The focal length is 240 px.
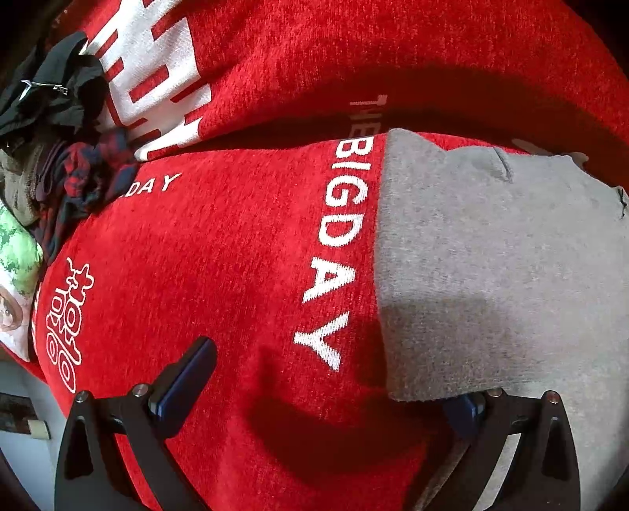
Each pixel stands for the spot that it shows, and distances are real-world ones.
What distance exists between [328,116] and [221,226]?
162 mm

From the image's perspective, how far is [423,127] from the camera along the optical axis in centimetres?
20.9

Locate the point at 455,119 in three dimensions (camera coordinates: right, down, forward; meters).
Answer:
(0.144, -0.150, 0.185)

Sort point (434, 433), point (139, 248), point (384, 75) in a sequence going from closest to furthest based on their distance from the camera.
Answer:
point (434, 433) < point (384, 75) < point (139, 248)

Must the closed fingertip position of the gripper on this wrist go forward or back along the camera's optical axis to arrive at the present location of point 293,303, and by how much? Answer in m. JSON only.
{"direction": "forward", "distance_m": 0.049}

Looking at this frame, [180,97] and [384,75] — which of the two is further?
[180,97]

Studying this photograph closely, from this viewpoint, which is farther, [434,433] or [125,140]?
[125,140]

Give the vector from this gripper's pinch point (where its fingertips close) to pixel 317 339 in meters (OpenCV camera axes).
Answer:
(0.002, 0.016, 0.031)

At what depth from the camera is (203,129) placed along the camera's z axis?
24.7cm

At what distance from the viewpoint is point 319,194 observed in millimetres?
215

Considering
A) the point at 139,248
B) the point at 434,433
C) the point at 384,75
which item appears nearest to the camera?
the point at 434,433

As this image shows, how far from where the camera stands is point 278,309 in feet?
0.595

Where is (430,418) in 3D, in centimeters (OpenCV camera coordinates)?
(7.2, 9.6, 11.7)

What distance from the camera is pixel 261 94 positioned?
194mm

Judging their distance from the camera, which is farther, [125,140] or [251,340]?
[125,140]

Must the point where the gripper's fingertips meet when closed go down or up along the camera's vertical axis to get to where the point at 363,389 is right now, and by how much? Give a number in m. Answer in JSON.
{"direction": "down", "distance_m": 0.044}

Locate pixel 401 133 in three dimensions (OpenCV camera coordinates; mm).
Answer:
(76, -115, 179)

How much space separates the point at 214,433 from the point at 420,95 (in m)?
0.345

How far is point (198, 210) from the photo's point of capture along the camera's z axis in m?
0.237

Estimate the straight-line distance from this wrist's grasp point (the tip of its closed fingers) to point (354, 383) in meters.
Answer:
0.049

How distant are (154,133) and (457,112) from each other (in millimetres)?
434

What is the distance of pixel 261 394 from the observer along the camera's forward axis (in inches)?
6.13

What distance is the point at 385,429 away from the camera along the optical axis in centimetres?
12.3

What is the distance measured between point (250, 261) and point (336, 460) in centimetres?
17.0

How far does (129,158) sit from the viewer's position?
29.9 cm

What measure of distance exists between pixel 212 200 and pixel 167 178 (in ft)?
0.351

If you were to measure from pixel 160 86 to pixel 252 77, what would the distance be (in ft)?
0.510
